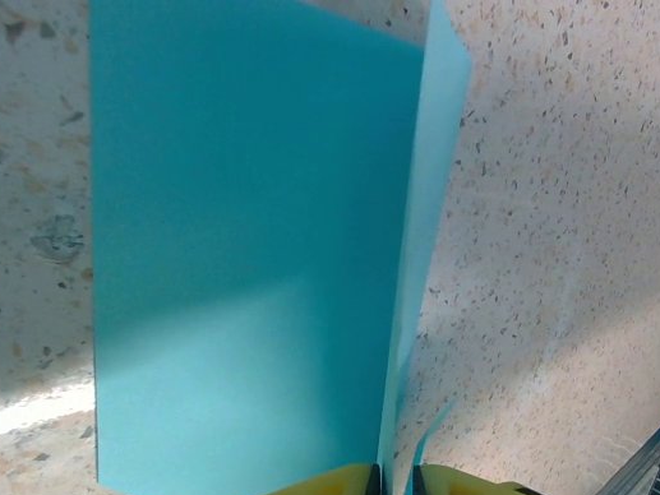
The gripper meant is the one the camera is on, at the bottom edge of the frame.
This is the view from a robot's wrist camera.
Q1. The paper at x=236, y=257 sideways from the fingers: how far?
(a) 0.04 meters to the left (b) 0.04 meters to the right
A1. (a)

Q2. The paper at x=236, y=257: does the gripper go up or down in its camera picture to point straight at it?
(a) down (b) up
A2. (b)

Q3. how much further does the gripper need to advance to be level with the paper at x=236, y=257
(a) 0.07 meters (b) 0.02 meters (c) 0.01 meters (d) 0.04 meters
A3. (d)

